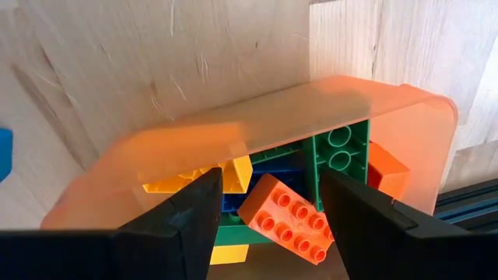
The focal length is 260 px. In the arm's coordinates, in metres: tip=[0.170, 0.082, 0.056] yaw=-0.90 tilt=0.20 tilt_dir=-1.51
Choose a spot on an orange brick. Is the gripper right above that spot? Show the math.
Orange brick: at (288, 216)
Going straight down, the gripper lands at: (248, 123)
Error right in the image ≈ 0.017 m
Error up in the image ≈ -0.043 m
Image right, in the arm's axes = (cos(yaw), sin(yaw)) = (cos(-0.90), sin(-0.90)) = (0.622, -0.783)
Image up, in the arm's axes = (-sin(yaw), cos(yaw)) = (0.783, 0.622)
Move = error right × image right + error up × image up = 0.017 × (0.622, -0.783) + (-0.043) × (0.783, 0.622) = (-0.023, -0.040) m
Goal = tip + move = (0.170, 0.082) + (-0.023, -0.040) = (0.147, 0.042) m
Length of the move = √((-0.023)² + (-0.040)²) = 0.046 m
Lined up (within 0.02 m)? 0.046 ≥ 0.02, so no
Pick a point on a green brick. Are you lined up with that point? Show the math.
Green brick: at (336, 159)
Going straight down, the gripper lands at: (248, 123)
Error right in the image ≈ 0.044 m
Error up in the image ≈ -0.008 m
Image right, in the arm's axes = (cos(yaw), sin(yaw)) = (cos(-0.90), sin(-0.90)) = (0.622, -0.783)
Image up, in the arm's axes = (-sin(yaw), cos(yaw)) = (0.783, 0.622)
Move = error right × image right + error up × image up = 0.044 × (0.622, -0.783) + (-0.008) × (0.783, 0.622) = (0.021, -0.039) m
Goal = tip + move = (0.170, 0.082) + (0.021, -0.039) = (0.191, 0.043) m
Length of the move = √(0.021² + (-0.039)²) = 0.044 m
Lined up (within 0.02 m)? 0.044 ≥ 0.02, so no
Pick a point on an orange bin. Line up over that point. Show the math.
Orange bin: at (257, 128)
Going straight down, the gripper lands at: (248, 123)
Error right in the image ≈ -0.004 m
Error up in the image ≈ 0.019 m
Image right, in the arm's axes = (cos(yaw), sin(yaw)) = (cos(-0.90), sin(-0.90)) = (0.622, -0.783)
Image up, in the arm's axes = (-sin(yaw), cos(yaw)) = (0.783, 0.622)
Move = error right × image right + error up × image up = -0.004 × (0.622, -0.783) + 0.019 × (0.783, 0.622) = (0.012, 0.015) m
Goal = tip + move = (0.170, 0.082) + (0.012, 0.015) = (0.182, 0.097) m
Length of the move = √(0.012² + 0.015²) = 0.019 m
Lined up before the move (within 0.02 m)? 0.019 < 0.02, so yes
